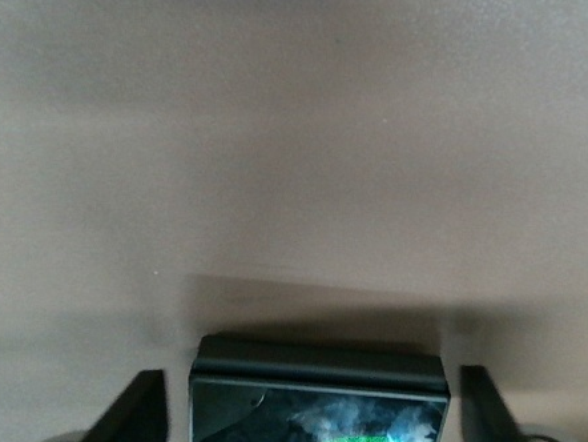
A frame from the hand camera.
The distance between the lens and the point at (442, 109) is 4.6 inches.
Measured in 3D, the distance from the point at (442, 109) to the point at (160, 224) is 3.0 inches.
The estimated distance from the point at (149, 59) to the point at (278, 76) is 1.2 inches.
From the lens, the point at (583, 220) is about 5.0 inches away.
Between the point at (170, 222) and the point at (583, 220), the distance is 4.2 inches.
